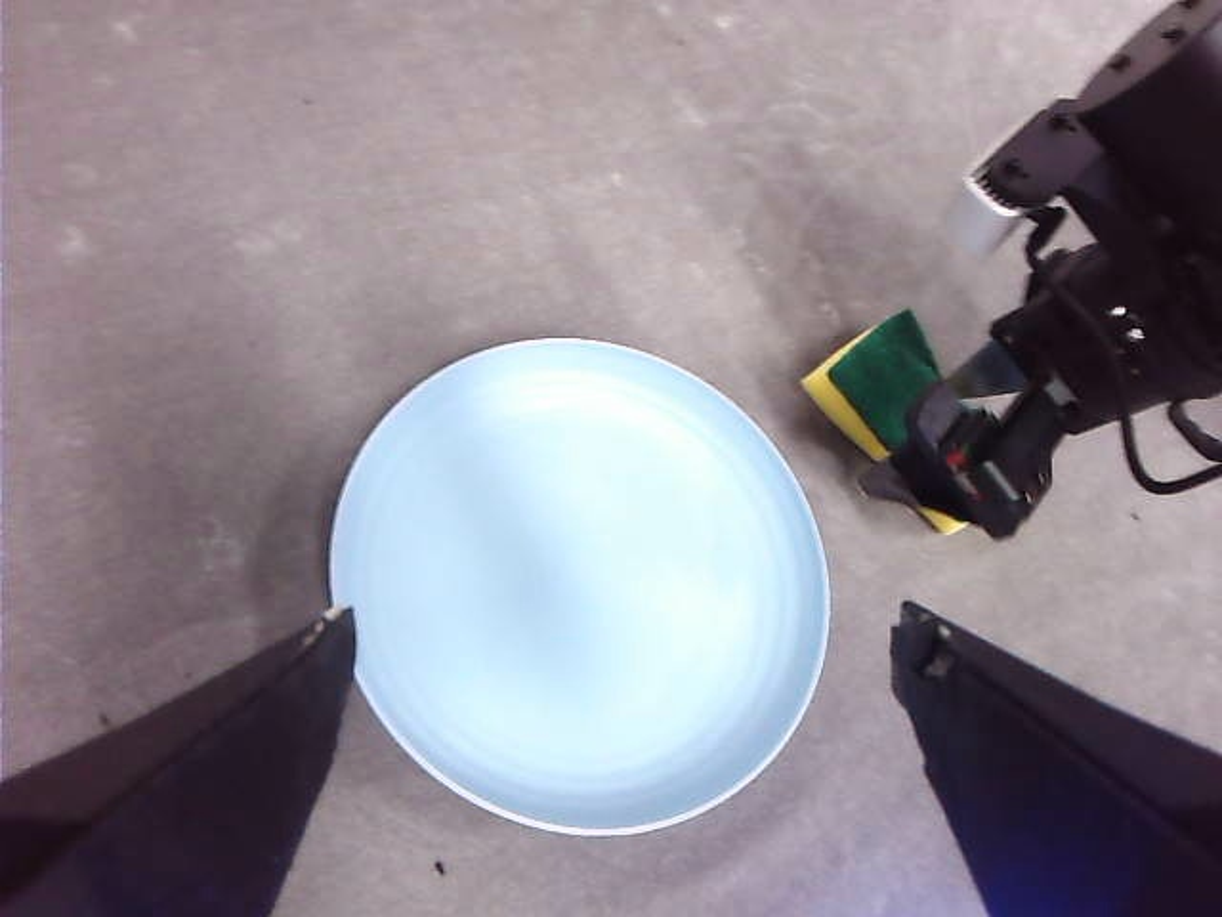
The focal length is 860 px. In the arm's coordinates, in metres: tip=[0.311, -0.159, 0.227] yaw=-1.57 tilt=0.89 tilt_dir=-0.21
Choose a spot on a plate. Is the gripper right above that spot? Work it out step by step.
Plate: pixel (581, 587)
Where the gripper would land: (475, 815)
Error right in the image: about 0.035 m
Error up in the image: about 0.088 m
Image right, in the arm's axes = (cos(yaw), sin(yaw)) = (cos(-1.57), sin(-1.57)) = (0.001, -1.000)
Image up, in the arm's axes = (-sin(yaw), cos(yaw)) = (1.000, 0.001)
Move = error right * image right + error up * image up = 0.035 * (0.001, -1.000) + 0.088 * (1.000, 0.001) = (0.088, -0.035) m
Target = tip + move = (0.311, -0.159) + (0.088, -0.035) = (0.399, -0.194) m
Distance to move = sqrt(0.088^2 + (-0.035)^2) = 0.095 m
Lined up (within 0.02 m)? 0.095 >= 0.02, so no
